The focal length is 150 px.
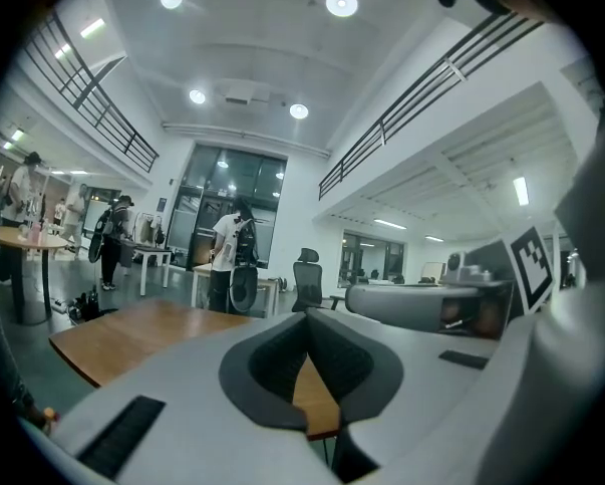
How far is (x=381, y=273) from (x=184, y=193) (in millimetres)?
8018

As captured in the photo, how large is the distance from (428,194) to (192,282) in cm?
562.7

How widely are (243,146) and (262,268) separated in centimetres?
410.2

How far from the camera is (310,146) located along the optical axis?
4781mm

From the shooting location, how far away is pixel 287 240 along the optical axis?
4.68 metres

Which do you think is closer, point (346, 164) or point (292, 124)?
point (346, 164)

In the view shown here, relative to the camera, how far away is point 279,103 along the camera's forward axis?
3.38 metres

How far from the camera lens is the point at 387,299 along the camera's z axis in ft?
0.32

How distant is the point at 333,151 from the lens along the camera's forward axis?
4.62 meters

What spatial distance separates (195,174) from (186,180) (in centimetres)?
36.8

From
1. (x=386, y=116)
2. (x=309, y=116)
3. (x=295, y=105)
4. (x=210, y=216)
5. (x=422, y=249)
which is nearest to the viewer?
(x=386, y=116)

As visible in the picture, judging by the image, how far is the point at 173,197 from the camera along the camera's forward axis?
3766 millimetres

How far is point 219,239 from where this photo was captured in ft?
4.51

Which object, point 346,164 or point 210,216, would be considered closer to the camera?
point 346,164

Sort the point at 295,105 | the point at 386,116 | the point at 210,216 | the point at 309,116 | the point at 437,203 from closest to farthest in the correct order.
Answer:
the point at 386,116 < the point at 437,203 < the point at 295,105 < the point at 309,116 < the point at 210,216

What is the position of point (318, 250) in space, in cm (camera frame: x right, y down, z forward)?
(52.6, 26.5, 492.9)

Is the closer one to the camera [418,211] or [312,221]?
[418,211]

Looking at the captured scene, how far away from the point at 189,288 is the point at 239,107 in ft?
16.86

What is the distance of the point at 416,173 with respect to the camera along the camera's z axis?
6.366 feet

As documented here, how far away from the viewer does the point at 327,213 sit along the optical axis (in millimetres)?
4198

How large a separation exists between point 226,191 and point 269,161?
1.85 metres

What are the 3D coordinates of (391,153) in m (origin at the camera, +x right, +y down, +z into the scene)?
(1.276, -1.271, 1.778)

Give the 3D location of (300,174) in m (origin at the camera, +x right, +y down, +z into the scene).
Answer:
(-0.070, -2.328, 4.875)
